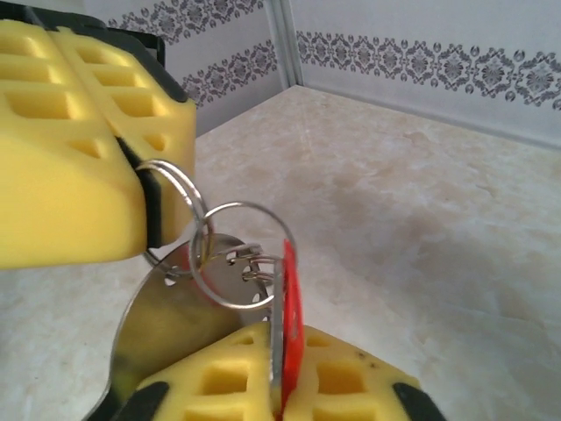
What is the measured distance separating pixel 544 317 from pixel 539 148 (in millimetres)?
265

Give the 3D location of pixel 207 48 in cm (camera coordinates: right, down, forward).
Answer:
(-15.0, -33.7, 69.8)

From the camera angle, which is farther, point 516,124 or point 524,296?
point 516,124

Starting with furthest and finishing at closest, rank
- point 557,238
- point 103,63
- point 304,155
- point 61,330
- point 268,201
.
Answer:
point 304,155 → point 268,201 → point 61,330 → point 557,238 → point 103,63

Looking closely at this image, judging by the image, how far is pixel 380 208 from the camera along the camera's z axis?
43.6 centimetres

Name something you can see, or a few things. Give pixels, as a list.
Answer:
- round wire ring (241,254)
- red key (290,324)
- flat grey keyring (166,333)

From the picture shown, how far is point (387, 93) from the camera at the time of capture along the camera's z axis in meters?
0.654

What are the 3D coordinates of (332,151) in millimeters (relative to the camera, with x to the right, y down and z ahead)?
(84, -102, 560)

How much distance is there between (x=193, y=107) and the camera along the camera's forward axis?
0.289 feet

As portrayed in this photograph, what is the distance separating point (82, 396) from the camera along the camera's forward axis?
1.085 feet

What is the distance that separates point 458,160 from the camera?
0.472 metres

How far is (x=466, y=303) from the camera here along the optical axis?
31.8 centimetres

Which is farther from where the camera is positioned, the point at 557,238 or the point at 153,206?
the point at 557,238

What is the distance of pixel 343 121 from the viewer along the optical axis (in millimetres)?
625

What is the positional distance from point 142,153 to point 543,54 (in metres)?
0.546

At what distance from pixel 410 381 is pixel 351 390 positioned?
1.3cm

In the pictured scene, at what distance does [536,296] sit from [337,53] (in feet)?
1.892

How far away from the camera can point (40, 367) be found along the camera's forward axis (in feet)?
1.203
